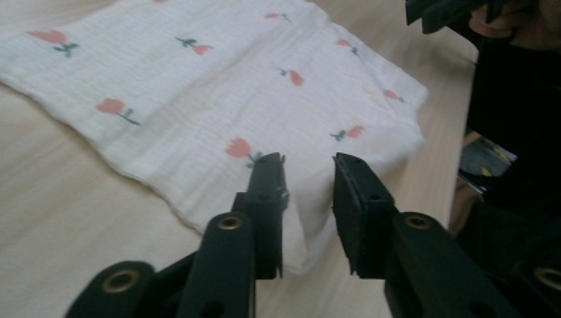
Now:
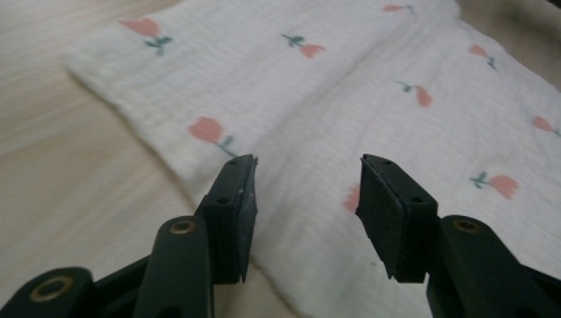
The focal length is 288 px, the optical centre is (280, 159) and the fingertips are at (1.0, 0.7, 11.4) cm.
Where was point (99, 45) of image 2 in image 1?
[10, 50]
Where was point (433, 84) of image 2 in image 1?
[305, 69]
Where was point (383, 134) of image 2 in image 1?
[261, 105]
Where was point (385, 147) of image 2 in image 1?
[263, 114]
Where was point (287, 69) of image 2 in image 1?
[181, 63]
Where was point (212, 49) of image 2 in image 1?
[115, 51]
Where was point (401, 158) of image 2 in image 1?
[275, 122]
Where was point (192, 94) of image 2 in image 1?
[98, 84]
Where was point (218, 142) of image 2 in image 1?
[121, 113]
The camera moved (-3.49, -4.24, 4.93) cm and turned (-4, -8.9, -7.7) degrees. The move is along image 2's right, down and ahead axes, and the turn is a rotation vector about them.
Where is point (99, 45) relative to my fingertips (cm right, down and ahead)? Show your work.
Match in image 1: (10, 50)
Lens distortion: small
With the camera's turn undone = (10, 50) rotated by (4, 8.9, 7.7) degrees = (93, 11)
Shift in y = 11 − 45 = -34 px
Pixels from centre = 11 − 159 = -148 px
Depth = (focal length × move down − pixels from centre × move ahead) ÷ shift = (288 × (-4.24) − (-148) × 4.93) ÷ (-34) = (-1221.12 − (-729.64)) ÷ (-34) = -491.48 ÷ (-34) = 14.5 cm
Right of the camera ≈ -9.3 cm
Down from the camera ≈ -5.8 cm
Offset = (right, down, depth) − fingertips = (-9.3, -5.8, 14.5) − (1.0, 0.7, 11.4) = (-10.3, -6.5, 3.1) cm
Between the fingers? no
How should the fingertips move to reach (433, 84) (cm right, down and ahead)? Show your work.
Match in image 1: (305, 69)
Lens distortion: small
With the camera's turn undone = (305, 69) rotated by (4, 8.9, 7.7) degrees = (366, 51)
Shift in x = 366 − 433 = -67 px
Pixels from centre = 366 − 280 = 86 px
Depth = (focal length × move right − pixels from centre × move ahead) ÷ shift = (288 × (-3.49) − 86 × 4.93) ÷ (-67) = (-1005.12 − 423.98) ÷ (-67) = -1429.1 ÷ (-67) = 21.3 cm
Right of the camera = (x − centre x) × depth ÷ focal length = (433 − 280) × 21.3 ÷ 288 = 11.3 cm
Down from the camera = (y − centre y) × depth ÷ focal length = (84 − 159) × 21.3 ÷ 288 = -5.5 cm
Offset = (right, down, depth) − fingertips = (11.3, -5.5, 21.3) − (1.0, 0.7, 11.4) = (10.3, -6.2, 9.9) cm
Between the fingers? no
